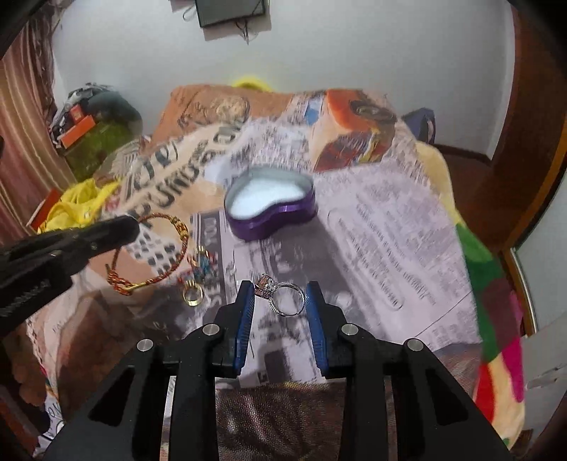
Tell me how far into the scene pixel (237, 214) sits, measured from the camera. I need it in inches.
9.2 inches
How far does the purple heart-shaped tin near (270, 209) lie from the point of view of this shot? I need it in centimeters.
21.7 centimeters
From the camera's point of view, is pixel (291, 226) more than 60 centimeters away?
nope
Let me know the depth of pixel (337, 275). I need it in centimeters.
17.9 centimeters
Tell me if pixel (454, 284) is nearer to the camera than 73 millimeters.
nope
